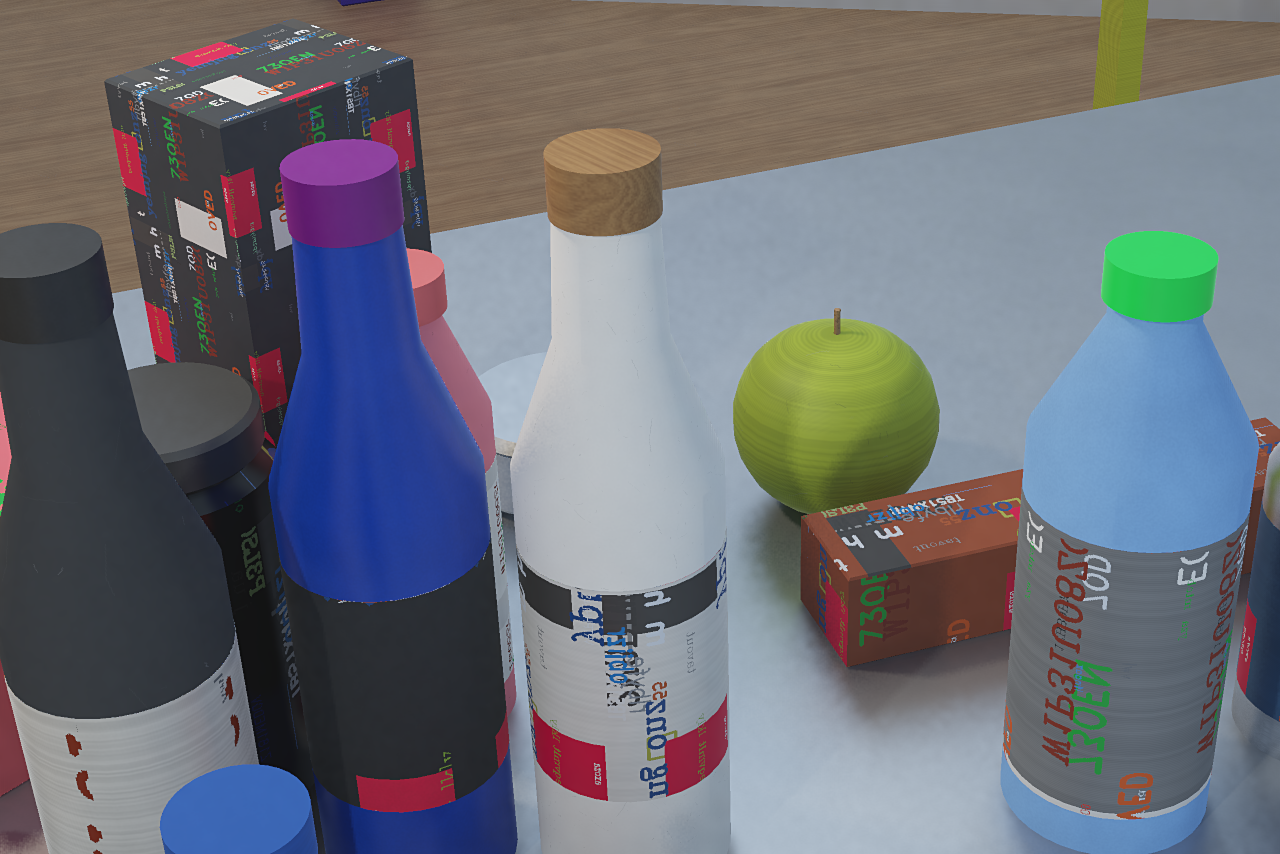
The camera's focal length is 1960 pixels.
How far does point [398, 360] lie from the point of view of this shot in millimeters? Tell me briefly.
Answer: The camera is 516 mm from point [398, 360].
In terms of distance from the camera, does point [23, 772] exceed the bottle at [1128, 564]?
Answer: yes
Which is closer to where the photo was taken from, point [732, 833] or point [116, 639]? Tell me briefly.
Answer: Closer: point [116, 639]
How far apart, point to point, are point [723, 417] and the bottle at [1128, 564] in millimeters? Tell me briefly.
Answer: Just about 311 mm.
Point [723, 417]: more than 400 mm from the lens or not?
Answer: yes
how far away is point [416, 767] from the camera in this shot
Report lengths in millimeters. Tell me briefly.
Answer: Estimated at 563 mm.
